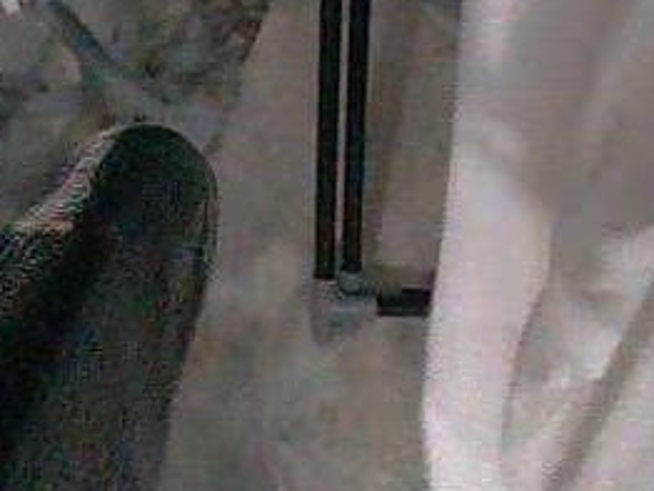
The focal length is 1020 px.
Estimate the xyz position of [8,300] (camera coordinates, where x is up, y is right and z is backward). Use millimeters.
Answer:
(-3, -21, -71)

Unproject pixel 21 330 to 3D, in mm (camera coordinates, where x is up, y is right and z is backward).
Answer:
(-5, -19, -68)

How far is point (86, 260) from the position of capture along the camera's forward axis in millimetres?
75

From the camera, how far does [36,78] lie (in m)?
1.042

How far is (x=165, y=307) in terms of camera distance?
0.292 feet

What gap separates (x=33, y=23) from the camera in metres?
1.087

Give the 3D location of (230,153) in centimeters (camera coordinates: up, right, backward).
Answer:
(9.0, -9.0, -99.4)

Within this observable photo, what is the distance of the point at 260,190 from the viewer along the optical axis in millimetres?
966

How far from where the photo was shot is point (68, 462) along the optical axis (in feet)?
0.228

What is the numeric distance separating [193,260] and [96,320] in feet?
0.082

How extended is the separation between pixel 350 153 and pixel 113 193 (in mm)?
699

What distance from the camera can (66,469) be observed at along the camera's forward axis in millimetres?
69

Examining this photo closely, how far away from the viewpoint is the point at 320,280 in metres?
0.833

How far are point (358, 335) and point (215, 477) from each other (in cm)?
16.2

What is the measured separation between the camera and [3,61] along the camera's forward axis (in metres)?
1.055
